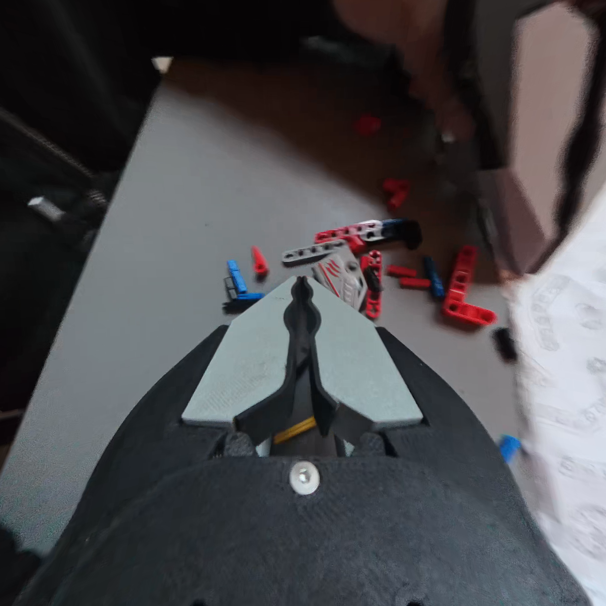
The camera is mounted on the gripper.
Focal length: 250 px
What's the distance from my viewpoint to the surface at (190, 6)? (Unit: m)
0.186
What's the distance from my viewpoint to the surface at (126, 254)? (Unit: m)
0.185
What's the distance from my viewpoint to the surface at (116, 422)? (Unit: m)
0.155
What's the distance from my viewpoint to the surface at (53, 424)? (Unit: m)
0.162
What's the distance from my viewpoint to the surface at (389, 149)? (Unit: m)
0.165
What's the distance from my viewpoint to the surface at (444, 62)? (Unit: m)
0.104
